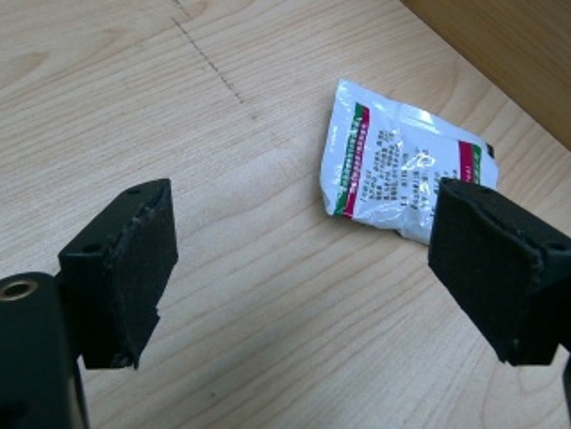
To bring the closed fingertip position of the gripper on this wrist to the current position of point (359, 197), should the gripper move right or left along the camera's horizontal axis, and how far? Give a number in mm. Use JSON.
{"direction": "right", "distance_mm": 26}

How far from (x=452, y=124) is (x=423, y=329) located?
0.322 ft

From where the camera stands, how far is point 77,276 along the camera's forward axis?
0.069 metres

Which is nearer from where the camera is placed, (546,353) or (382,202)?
(546,353)

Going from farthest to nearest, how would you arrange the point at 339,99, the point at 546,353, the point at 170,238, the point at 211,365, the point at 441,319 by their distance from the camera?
the point at 339,99 → the point at 441,319 → the point at 211,365 → the point at 170,238 → the point at 546,353

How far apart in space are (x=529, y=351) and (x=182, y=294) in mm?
102

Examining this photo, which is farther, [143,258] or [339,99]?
[339,99]

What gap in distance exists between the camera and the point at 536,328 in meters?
0.074

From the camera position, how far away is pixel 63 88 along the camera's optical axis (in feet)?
0.535

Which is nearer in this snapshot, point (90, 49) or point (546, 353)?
point (546, 353)

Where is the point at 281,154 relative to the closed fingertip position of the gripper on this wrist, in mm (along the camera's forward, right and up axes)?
(60, -5, 21)

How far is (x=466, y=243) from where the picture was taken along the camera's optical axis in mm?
89

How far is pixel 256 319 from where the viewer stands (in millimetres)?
135

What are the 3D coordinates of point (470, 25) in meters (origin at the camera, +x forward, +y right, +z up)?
(0.206, 0.098, 0.100)

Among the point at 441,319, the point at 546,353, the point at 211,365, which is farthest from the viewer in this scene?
the point at 441,319

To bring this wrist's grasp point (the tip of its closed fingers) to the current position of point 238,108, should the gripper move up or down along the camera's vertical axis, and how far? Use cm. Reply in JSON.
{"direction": "up", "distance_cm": 4.3}

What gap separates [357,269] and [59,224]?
0.111m

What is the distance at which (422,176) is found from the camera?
0.160 m

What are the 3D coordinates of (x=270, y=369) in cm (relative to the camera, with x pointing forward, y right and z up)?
(12.9, -0.5, -5.1)

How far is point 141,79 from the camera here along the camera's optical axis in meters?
0.172

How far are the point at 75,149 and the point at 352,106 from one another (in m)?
0.117

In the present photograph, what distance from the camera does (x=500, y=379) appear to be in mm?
141

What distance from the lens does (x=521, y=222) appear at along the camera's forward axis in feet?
0.261

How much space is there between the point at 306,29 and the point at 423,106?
0.074 metres

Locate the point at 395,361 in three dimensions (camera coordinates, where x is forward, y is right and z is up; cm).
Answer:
(13.7, 3.9, -5.2)

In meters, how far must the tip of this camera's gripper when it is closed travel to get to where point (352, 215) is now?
0.048

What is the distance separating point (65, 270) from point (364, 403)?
0.104 m
